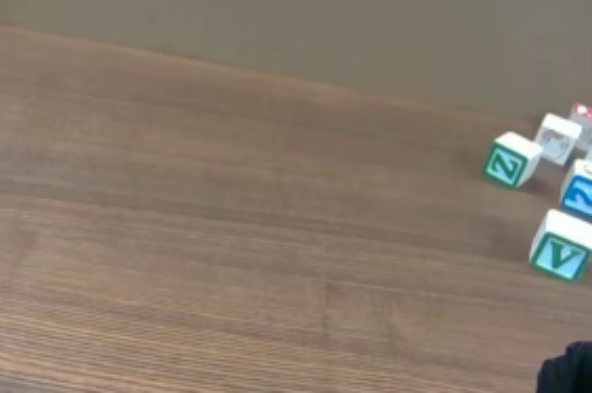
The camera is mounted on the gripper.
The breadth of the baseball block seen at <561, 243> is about three centimetres.
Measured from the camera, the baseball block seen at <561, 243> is forty-three centimetres away.
